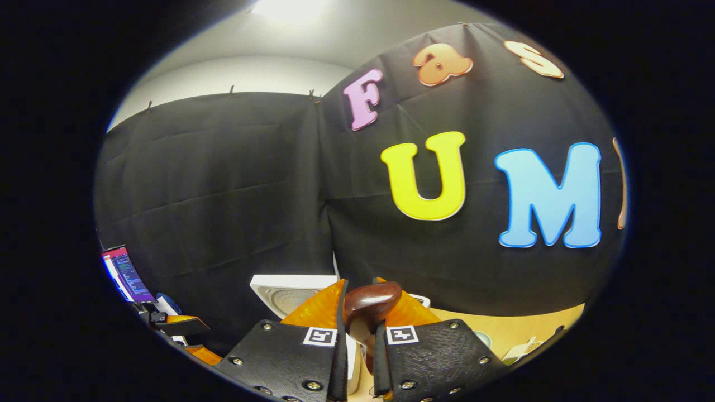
Operator: From this vantage point, how far off is the wooden spoon @ [370, 304]?
Robot: Around 7.8 centimeters.
Operator: For this image, determine the depth of the surface at [503, 263].
Robot: Estimated at 35.8 centimeters.
Operator: What's the depth of the surface at [299, 105] in this frame?
Robot: Approximately 103.7 centimeters.
